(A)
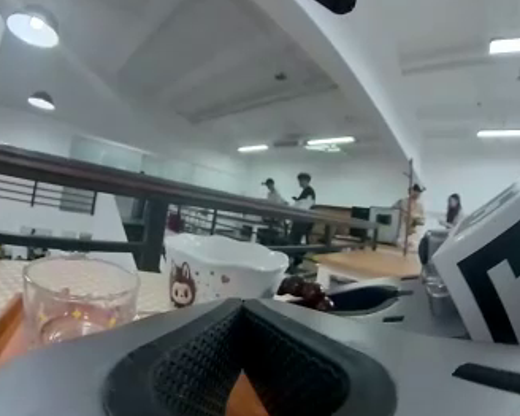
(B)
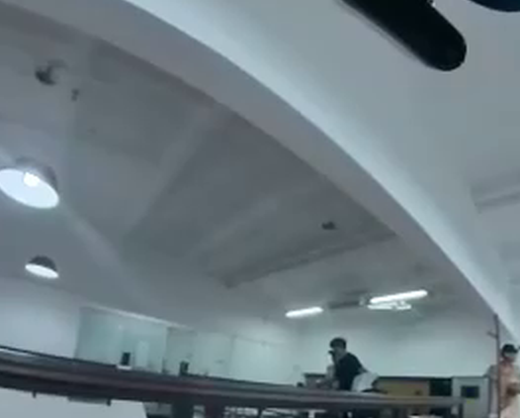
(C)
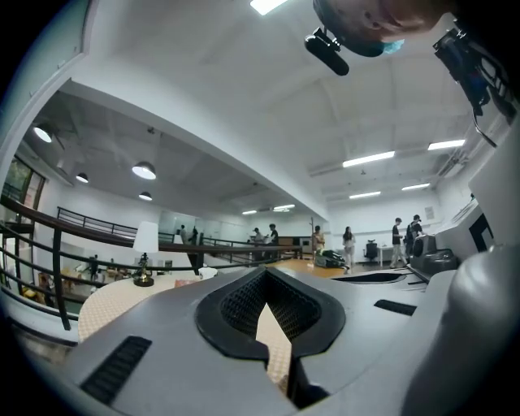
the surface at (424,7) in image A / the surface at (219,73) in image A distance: 3.60m
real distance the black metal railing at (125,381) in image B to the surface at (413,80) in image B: 3.18m
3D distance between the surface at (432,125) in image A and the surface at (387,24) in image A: 3.05m
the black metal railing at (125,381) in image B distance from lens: 0.62m
